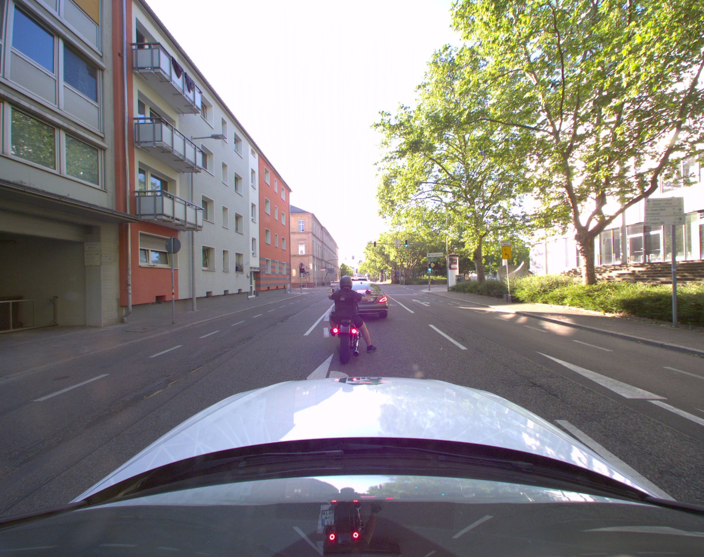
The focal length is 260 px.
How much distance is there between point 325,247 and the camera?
6459cm

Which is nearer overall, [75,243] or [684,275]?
[75,243]

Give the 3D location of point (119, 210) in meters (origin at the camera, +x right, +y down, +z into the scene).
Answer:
(-8.49, -2.33, 9.43)

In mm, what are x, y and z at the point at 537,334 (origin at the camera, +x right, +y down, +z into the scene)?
(4848, 1524, 7087)

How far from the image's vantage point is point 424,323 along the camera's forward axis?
8.84m

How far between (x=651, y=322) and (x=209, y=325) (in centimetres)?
1434

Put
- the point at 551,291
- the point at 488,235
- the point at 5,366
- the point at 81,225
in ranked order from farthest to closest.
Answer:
the point at 488,235
the point at 551,291
the point at 81,225
the point at 5,366

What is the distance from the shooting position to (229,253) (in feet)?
56.2

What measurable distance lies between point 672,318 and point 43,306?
1954 cm

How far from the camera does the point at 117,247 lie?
9.42m

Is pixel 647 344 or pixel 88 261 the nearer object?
pixel 647 344

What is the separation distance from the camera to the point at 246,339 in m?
7.18

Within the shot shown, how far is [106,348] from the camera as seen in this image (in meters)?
6.64

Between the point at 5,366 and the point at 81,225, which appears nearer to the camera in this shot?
the point at 5,366

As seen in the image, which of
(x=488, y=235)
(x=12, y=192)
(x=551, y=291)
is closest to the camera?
(x=12, y=192)

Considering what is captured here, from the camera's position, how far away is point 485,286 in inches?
734

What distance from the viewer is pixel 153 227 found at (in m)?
10.9

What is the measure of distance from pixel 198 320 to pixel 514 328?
11417 mm

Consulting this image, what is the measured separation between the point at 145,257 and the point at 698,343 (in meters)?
17.2

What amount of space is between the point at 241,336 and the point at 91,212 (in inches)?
221

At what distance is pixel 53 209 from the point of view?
7284 millimetres

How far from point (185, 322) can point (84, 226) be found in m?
4.43

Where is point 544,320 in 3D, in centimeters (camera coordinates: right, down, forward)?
(678, 155, 953)
